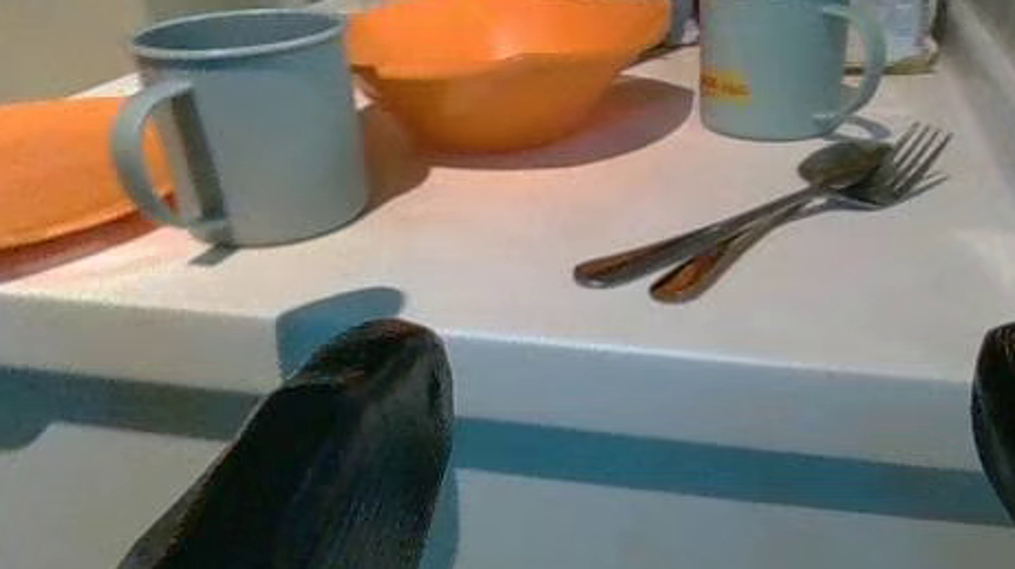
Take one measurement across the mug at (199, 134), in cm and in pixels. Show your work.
Real size ≈ 9.0 cm
Edge pixels: (110, 147), (355, 112)
Size in pixels = √((355 - 110)² + (147 - 112)²) = 247 px
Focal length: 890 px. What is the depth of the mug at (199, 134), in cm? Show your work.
Distance from the camera = focal length · real size / size in pixels = 890 · 9.0 / 247 = 32.4 cm
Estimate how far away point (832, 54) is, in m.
0.44
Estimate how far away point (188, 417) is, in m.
0.35
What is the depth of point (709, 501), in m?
0.32
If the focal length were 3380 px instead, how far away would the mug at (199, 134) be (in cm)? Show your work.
Distance from the camera = focal length · real size / size in pixels = 3380 · 9.0 / 247 = 123.2 cm
